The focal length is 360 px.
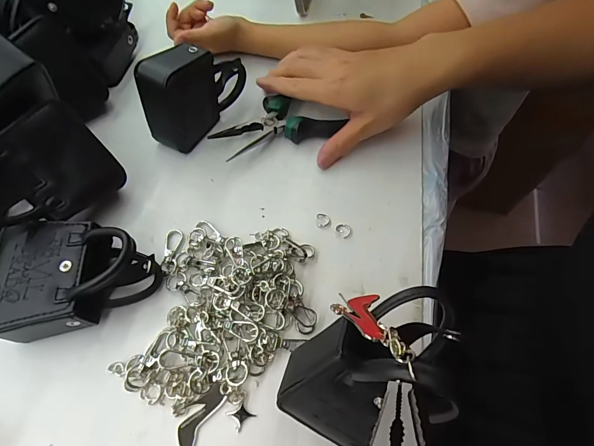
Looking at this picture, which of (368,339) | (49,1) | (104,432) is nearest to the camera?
(368,339)

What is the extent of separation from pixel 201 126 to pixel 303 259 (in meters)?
0.16

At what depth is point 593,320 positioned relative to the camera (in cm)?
26.9

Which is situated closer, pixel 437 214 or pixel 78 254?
pixel 78 254

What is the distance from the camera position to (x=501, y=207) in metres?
1.26

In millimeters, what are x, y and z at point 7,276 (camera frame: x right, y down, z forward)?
(-183, 34, 228)

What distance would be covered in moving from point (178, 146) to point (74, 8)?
15.6cm

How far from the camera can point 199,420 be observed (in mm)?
227

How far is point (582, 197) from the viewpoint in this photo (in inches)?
52.48

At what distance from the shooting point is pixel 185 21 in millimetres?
381

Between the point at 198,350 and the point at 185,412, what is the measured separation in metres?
0.04

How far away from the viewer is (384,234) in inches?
11.94

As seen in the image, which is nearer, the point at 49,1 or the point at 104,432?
the point at 104,432

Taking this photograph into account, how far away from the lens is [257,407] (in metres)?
0.23

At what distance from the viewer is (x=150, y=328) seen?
0.26 metres

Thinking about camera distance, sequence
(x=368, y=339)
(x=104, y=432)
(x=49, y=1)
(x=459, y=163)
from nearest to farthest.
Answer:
(x=368, y=339) < (x=104, y=432) < (x=49, y=1) < (x=459, y=163)

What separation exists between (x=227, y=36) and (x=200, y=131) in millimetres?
121

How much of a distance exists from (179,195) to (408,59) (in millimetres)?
231

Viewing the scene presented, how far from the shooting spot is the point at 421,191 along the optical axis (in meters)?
0.33

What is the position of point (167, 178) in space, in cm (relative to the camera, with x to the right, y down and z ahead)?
(-11.5, -4.0, 31.9)

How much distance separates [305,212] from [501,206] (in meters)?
1.17

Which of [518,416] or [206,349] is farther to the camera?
[518,416]

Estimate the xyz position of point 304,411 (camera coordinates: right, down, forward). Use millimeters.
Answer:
(4, 102, 196)
